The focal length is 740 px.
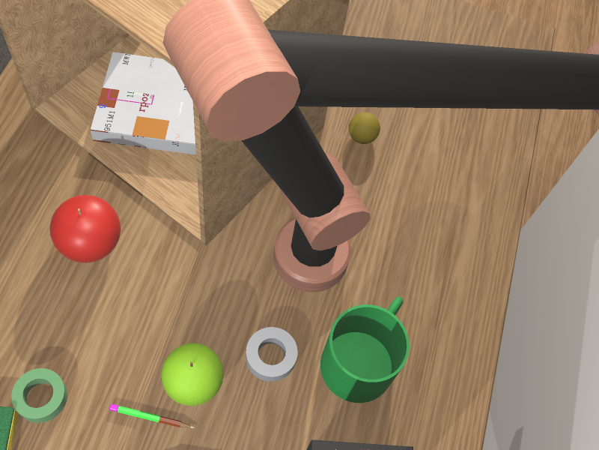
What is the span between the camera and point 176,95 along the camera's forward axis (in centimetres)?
98.2

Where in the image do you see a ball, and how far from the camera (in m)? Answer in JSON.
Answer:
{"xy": [364, 127], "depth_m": 0.977}

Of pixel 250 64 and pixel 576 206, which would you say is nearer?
pixel 250 64

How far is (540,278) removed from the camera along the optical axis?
139.6cm

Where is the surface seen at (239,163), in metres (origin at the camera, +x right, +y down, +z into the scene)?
(-0.068, -0.070, 0.838)

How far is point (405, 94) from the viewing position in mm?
586

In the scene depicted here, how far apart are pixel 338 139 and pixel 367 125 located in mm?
52

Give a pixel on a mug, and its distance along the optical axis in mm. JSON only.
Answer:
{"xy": [365, 352], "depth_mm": 869}

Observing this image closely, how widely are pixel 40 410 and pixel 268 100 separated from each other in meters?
0.473

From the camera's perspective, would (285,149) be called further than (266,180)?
No

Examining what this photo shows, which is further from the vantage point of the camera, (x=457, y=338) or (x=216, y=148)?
(x=457, y=338)

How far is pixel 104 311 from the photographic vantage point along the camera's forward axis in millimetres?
867

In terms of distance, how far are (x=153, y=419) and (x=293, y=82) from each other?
46.2 centimetres

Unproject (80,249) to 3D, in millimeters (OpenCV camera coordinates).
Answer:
(-250, 28, 841)

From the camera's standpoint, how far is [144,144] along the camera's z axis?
96.1 centimetres

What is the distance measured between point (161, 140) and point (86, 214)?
15.9 centimetres

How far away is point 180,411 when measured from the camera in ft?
2.694

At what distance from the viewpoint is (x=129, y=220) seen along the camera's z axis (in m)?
0.925

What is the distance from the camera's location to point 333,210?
2.474 feet
